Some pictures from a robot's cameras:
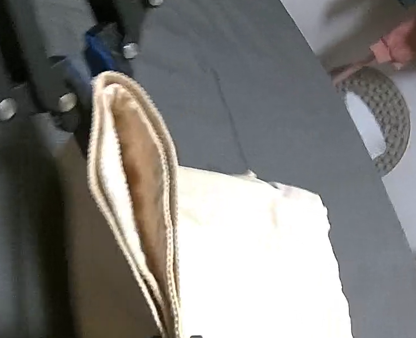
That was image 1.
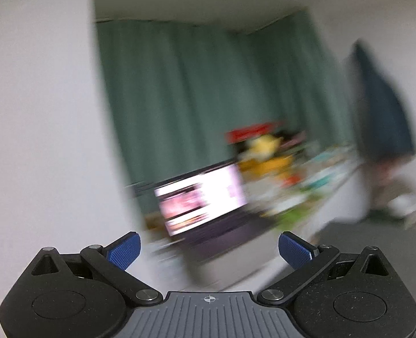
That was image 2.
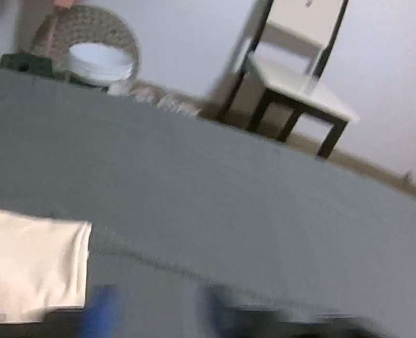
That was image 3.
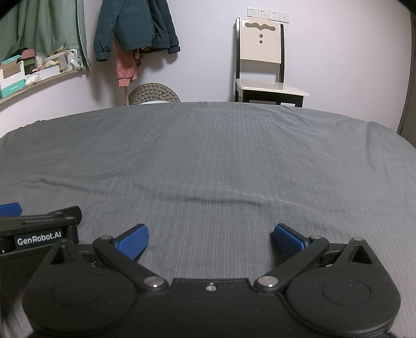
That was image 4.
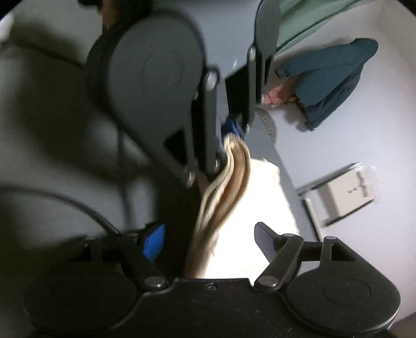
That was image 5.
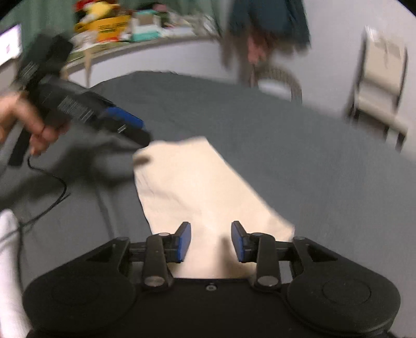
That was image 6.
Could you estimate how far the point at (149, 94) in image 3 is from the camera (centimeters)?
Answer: 151.9
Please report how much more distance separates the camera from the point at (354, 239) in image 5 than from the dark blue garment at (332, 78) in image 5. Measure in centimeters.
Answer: 30.6
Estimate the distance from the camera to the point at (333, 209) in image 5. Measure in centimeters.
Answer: 137.7
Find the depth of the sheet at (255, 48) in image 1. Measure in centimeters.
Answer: 51.0
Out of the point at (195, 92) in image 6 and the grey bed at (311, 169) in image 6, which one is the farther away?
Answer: point at (195, 92) in image 6
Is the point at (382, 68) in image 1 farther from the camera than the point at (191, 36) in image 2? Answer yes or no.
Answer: Yes.
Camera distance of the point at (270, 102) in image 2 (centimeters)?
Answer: 167.3
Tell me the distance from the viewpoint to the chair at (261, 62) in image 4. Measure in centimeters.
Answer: 124.4
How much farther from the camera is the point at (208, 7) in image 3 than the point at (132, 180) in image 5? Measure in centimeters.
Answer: 132.3
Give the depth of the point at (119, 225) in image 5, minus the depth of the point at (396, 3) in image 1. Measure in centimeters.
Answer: -127.7
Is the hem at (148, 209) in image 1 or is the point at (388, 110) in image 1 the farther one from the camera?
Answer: point at (388, 110) in image 1
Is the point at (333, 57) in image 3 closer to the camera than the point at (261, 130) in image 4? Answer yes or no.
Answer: No.
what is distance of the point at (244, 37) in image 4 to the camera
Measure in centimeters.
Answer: 112.3
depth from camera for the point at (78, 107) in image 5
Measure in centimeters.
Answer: 12.2
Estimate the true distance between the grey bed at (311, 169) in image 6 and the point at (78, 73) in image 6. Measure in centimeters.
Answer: 89.0
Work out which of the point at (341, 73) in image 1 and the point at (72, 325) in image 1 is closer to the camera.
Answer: point at (72, 325) in image 1
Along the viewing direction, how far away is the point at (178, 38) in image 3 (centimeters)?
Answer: 153.5
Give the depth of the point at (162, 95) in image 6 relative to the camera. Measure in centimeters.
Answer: 46.9
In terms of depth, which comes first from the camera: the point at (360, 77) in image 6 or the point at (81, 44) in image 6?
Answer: point at (81, 44) in image 6
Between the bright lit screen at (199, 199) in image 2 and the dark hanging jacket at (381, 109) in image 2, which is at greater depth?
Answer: dark hanging jacket
